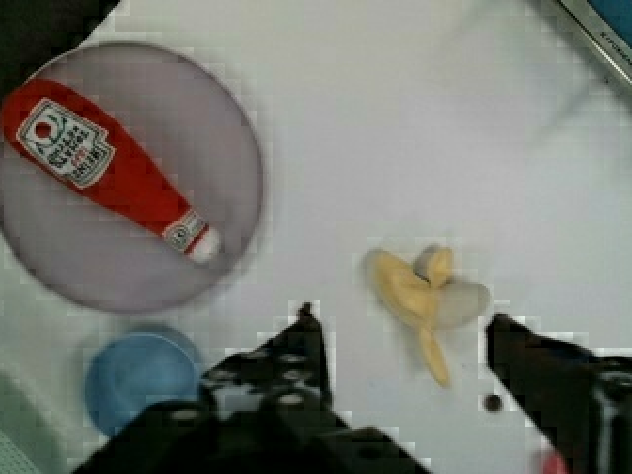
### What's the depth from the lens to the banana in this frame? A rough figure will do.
Relative to the camera, the banana sits at a depth of 0.59 meters.

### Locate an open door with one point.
This image doesn't seem to have an open door in it.

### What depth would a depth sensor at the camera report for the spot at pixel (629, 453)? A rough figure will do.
The distance between the lens and the spot at pixel (629, 453) is 0.12 meters.

